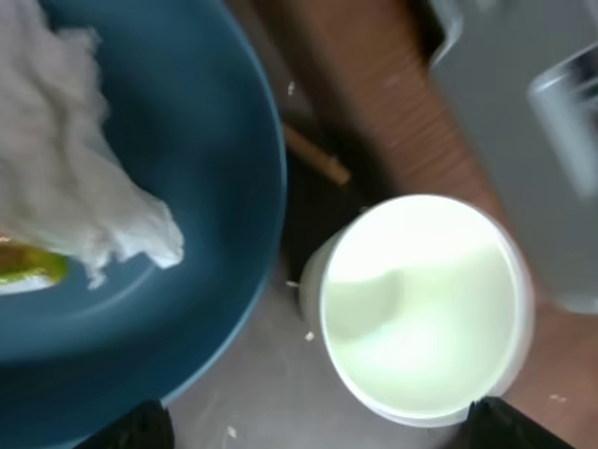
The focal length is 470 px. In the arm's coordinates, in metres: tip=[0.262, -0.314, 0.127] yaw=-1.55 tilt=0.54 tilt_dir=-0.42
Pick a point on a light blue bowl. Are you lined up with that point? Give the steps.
Light blue bowl: at (12, 382)
Where the gripper would land: (245, 334)
Gap right in the picture: about -0.094 m
Gap up in the picture: about -0.013 m
Picture right, in the arm's axes = (cos(yaw), sin(yaw)) = (cos(-1.55), sin(-1.55)) = (0.021, -1.000)
Picture up, in the arm's axes = (-sin(yaw), cos(yaw)) = (1.000, 0.021)
Move = gap right * picture right + gap up * picture up = -0.094 * (0.021, -1.000) + (-0.013) * (1.000, 0.021) = (-0.015, 0.094) m
New position = tip + move = (0.262, -0.314) + (-0.015, 0.094) = (0.247, -0.220) m
Length of the move = sqrt((-0.015)^2 + 0.094^2) = 0.095 m
Lined up (within 0.02 m)? 0.095 >= 0.02, so no
